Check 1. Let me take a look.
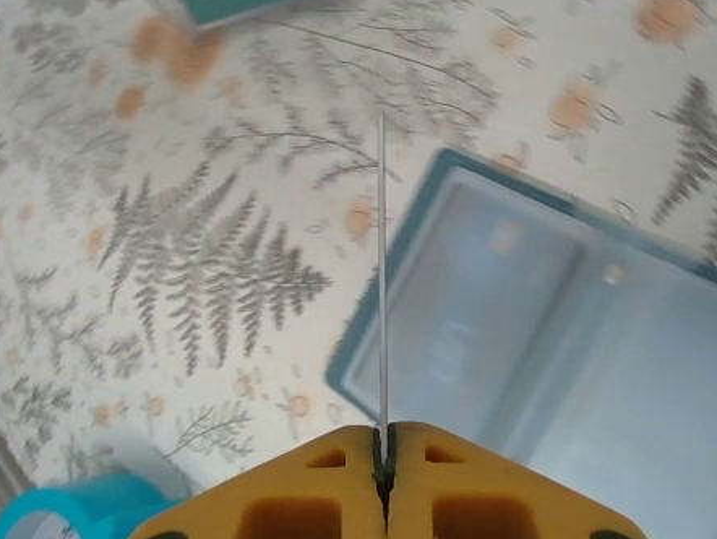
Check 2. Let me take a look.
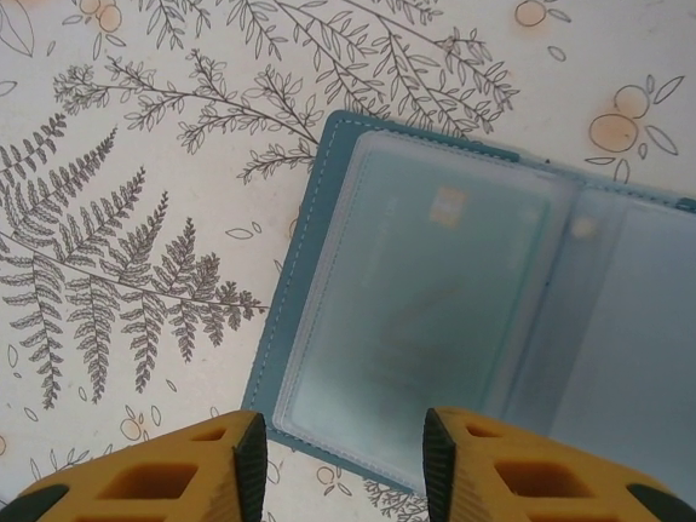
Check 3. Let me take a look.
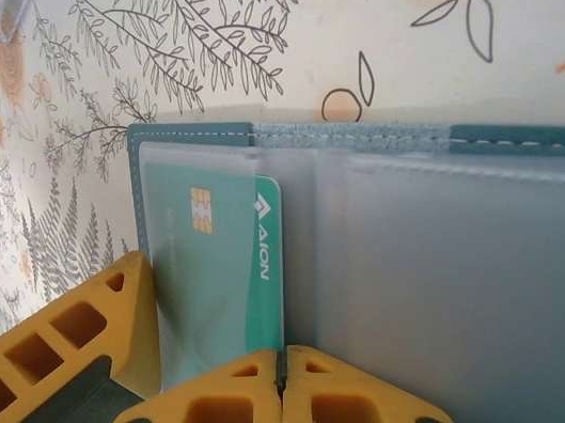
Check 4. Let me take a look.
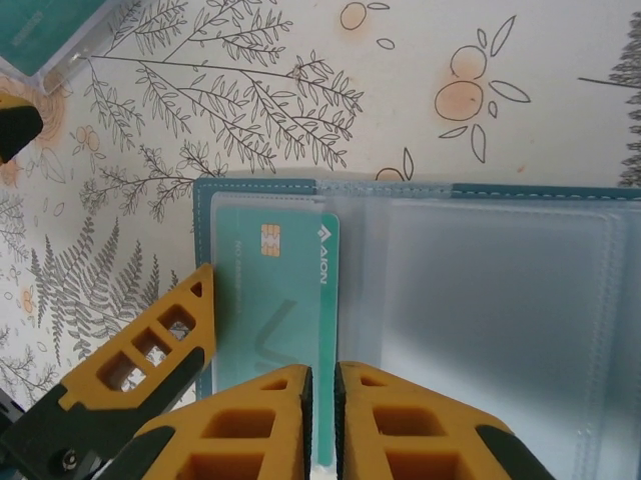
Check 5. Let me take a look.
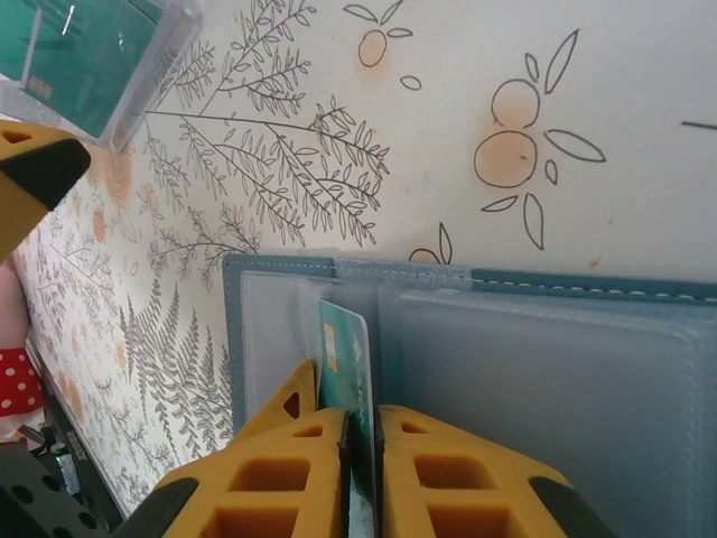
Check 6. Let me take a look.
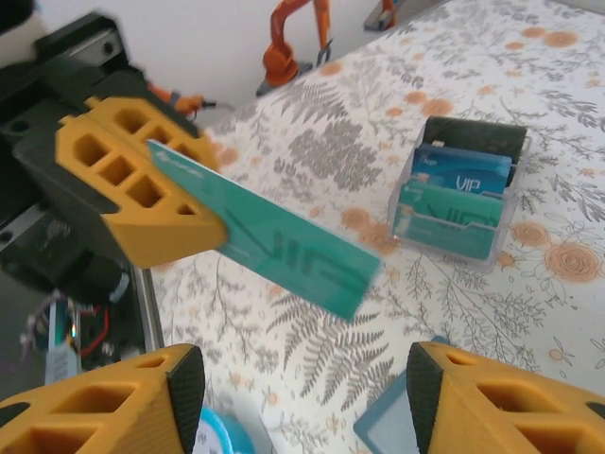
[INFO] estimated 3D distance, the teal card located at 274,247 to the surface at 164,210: 40 millimeters.
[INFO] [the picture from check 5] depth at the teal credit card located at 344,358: 100 millimeters.
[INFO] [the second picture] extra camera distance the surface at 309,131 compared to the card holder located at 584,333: 22 millimeters.
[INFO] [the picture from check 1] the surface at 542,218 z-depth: 214 millimeters.
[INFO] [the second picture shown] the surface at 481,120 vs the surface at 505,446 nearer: The surface at 505,446.
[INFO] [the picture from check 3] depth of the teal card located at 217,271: 106 millimeters.
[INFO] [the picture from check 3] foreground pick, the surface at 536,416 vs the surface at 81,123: The surface at 536,416.
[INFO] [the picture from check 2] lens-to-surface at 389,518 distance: 146 millimeters.
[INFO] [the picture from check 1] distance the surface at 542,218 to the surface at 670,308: 50 millimeters.
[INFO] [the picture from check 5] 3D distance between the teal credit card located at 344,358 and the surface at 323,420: 20 millimeters.
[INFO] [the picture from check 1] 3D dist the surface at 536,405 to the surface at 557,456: 17 millimeters.
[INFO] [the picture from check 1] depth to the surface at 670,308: 190 millimeters.
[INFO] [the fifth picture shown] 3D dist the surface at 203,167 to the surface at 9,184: 60 millimeters.
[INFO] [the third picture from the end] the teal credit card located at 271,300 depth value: 140 millimeters.
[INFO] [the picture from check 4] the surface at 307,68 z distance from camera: 130 millimeters.
